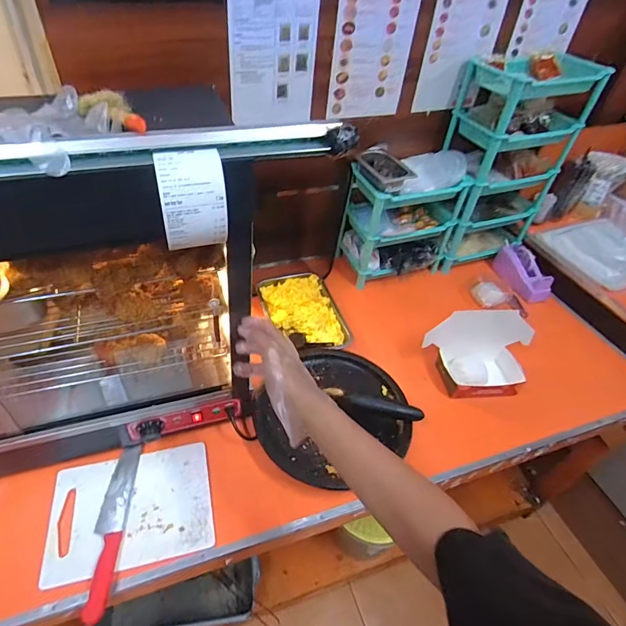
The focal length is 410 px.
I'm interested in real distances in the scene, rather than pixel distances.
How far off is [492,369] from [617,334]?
43.2 centimetres

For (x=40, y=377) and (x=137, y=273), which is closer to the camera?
(x=137, y=273)

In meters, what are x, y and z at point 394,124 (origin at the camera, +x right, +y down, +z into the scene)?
(0.227, -0.549, 1.162)

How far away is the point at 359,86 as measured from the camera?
1044 millimetres

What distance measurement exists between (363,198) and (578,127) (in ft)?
1.954

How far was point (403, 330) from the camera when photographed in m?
1.268

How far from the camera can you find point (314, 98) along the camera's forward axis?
1021 mm

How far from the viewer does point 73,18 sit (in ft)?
2.372

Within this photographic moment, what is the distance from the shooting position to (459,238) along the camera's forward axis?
130.6 centimetres

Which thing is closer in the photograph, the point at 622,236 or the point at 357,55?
the point at 357,55

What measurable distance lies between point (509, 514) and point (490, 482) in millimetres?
113

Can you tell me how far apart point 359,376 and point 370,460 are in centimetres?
49.3

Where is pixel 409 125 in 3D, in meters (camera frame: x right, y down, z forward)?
(0.273, -0.550, 1.172)

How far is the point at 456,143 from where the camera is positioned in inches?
47.91

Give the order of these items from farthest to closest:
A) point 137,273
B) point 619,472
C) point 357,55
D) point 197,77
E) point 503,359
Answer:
point 619,472
point 503,359
point 357,55
point 197,77
point 137,273

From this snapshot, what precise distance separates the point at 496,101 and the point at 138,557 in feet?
4.604

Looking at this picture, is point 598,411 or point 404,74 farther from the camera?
point 598,411

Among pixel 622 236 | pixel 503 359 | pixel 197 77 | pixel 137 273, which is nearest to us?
pixel 137 273

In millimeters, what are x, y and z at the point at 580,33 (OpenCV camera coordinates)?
(787, -837, 1231)

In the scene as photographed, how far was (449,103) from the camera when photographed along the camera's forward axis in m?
1.154

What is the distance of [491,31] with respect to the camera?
106.4cm

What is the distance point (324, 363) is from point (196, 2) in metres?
0.857

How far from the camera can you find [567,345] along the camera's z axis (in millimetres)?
1333
